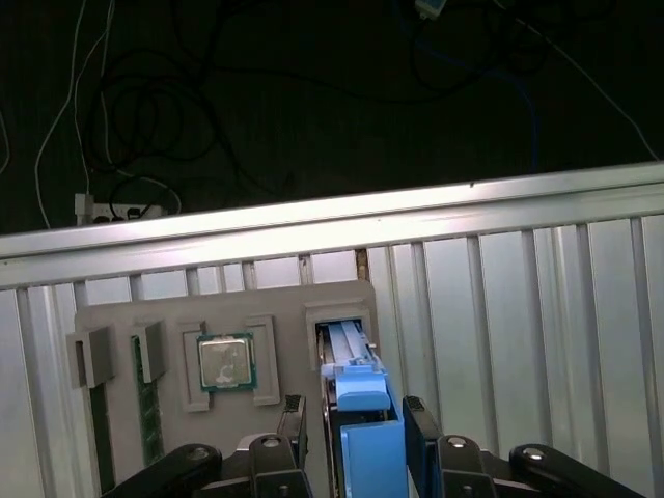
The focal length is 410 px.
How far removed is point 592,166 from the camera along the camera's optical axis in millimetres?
1134

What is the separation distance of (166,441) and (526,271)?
278 mm

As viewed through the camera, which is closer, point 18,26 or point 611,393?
point 611,393

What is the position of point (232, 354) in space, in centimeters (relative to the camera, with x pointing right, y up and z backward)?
(-6.5, -6.5, -26.6)

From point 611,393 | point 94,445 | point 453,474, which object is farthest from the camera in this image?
point 611,393

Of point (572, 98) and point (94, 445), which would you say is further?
point (572, 98)

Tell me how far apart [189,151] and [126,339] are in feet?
3.04

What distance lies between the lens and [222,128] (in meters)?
1.10

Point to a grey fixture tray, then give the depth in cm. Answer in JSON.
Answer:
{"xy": [125, 312], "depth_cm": 27.7}

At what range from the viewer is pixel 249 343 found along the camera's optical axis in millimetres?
268

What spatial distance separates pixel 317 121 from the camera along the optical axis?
110.6 centimetres

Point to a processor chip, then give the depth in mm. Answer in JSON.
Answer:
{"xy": [226, 362], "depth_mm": 266}

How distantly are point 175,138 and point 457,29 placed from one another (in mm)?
819

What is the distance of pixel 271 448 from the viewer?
4.05 inches

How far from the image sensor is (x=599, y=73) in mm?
1128

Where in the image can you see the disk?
[353,364]

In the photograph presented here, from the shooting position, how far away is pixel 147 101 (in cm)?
109.9

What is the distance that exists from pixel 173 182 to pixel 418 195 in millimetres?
964

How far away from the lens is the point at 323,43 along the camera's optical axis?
109.8cm

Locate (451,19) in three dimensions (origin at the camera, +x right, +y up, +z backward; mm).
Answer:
(326, 641, -1107)
